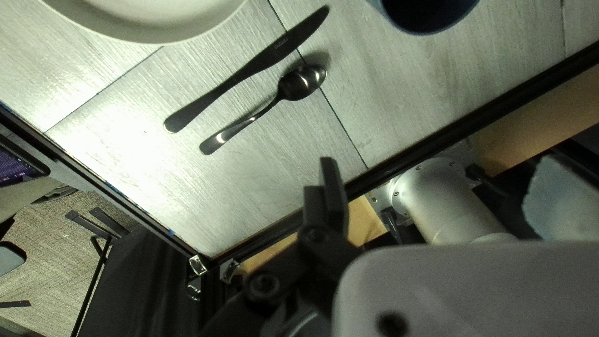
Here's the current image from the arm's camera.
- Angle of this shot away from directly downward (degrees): 38
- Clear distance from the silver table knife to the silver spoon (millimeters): 16
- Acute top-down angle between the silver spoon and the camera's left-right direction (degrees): 31
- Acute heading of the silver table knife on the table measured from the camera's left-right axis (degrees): 32
